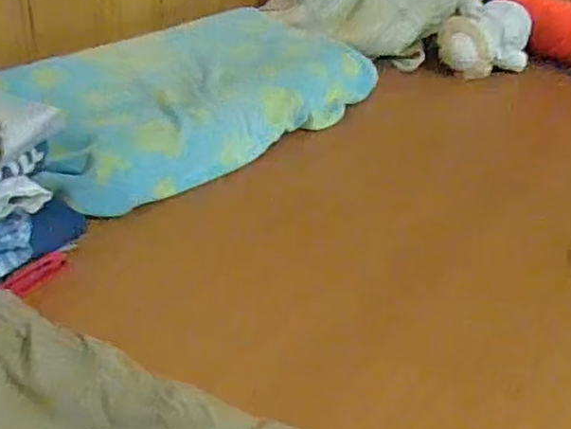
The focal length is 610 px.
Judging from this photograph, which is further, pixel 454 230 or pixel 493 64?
pixel 493 64

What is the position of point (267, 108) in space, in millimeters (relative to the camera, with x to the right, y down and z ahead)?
(-27, -156, 905)

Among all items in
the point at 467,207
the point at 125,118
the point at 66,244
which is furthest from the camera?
the point at 467,207

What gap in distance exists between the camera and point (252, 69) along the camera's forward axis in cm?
93.2

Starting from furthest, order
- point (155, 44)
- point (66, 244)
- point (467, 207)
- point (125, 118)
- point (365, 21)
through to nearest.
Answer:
point (365, 21) → point (155, 44) → point (467, 207) → point (125, 118) → point (66, 244)

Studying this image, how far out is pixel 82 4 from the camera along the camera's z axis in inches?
37.76

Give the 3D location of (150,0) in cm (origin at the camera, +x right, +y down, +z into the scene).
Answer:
(-23.7, -37.4, 106.4)

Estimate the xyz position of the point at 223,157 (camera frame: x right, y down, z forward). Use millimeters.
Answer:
(-82, -75, 803)

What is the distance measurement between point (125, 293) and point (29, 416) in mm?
231

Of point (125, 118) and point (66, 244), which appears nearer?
point (66, 244)

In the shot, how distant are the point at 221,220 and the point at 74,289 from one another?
0.198m

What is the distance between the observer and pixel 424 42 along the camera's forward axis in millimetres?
1233

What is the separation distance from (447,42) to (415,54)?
67 millimetres

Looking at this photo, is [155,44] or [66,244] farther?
[155,44]

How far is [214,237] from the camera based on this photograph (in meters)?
0.736

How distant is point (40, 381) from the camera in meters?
0.465

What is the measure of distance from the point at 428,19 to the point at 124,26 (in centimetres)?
59.3

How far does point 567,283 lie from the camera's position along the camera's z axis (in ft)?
2.342

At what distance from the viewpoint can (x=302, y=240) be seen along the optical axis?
76.4cm

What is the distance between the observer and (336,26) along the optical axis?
3.906 ft

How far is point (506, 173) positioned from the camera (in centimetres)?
98.6

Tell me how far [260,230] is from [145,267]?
0.496ft

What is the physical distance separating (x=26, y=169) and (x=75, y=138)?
0.090 metres
